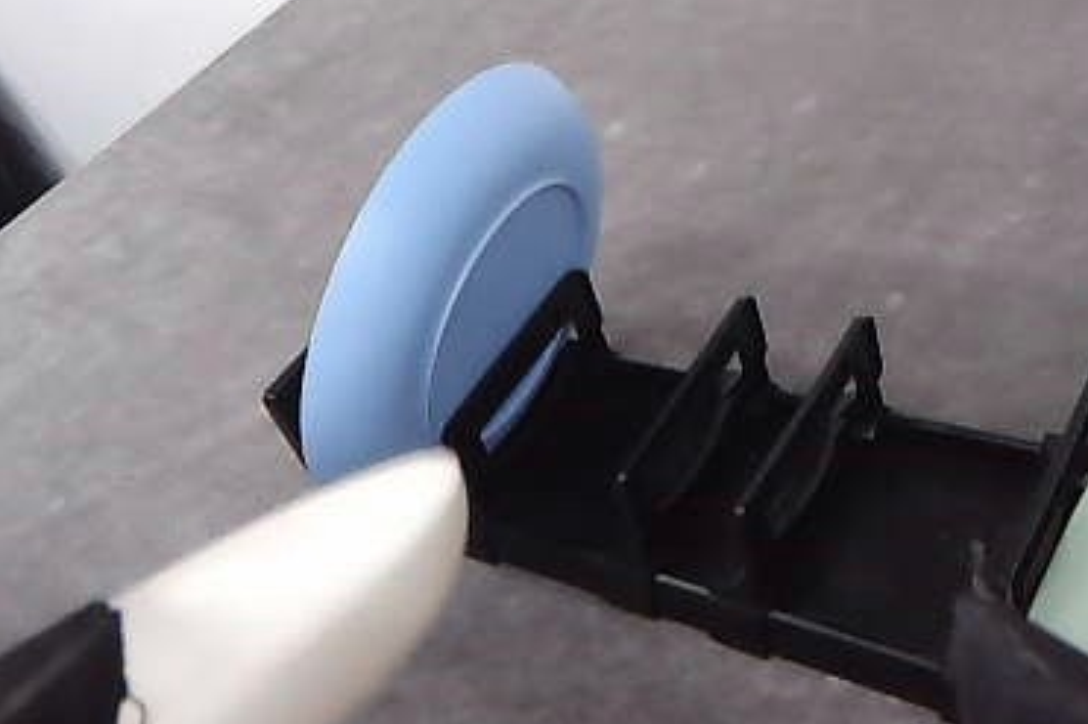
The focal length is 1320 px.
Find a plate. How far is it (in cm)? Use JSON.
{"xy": [482, 212], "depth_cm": 48.7}
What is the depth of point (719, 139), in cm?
75.9
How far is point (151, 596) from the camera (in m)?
0.348
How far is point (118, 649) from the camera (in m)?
0.122
